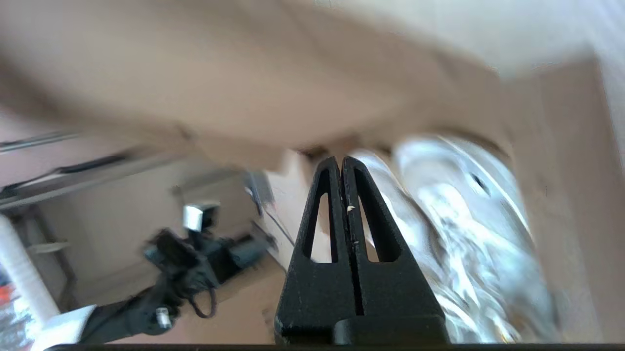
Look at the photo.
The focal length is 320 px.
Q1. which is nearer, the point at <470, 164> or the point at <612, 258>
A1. The point at <612, 258> is in front.

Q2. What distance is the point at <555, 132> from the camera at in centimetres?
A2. Looks like 23.8 cm.

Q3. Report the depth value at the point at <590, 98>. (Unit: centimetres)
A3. I'd say 21.4 cm.

